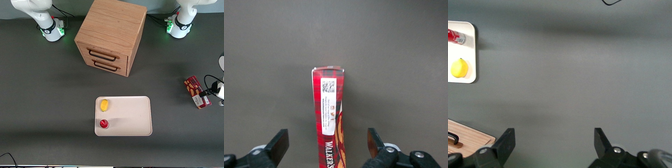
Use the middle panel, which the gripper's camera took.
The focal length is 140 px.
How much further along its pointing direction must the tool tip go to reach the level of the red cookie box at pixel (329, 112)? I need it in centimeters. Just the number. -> 1.5
